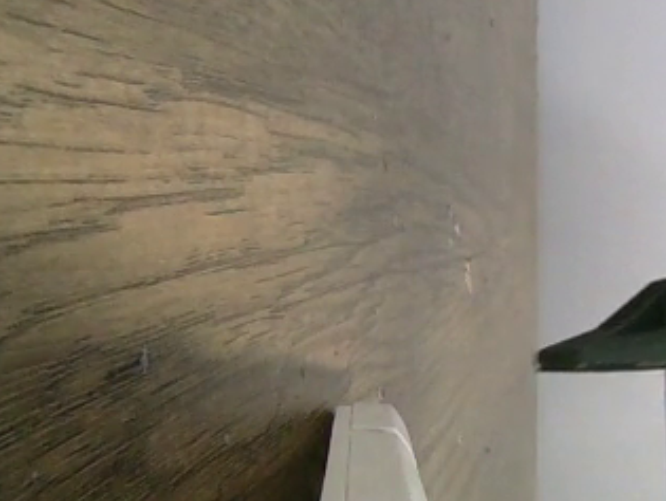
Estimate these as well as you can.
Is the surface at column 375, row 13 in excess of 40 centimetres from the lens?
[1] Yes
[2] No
[2]
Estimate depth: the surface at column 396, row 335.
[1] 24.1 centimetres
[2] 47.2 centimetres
[1]
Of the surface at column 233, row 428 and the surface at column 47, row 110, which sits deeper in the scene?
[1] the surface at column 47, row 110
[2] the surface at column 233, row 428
[2]
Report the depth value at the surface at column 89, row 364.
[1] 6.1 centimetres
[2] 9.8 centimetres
[2]
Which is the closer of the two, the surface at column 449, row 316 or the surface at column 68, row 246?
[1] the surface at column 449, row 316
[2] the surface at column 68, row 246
[2]
